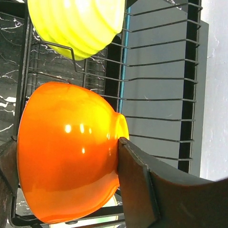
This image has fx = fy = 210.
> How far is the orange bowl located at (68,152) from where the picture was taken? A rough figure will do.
12 cm
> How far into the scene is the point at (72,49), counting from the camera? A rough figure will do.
18 cm
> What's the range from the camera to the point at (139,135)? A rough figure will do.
48 cm
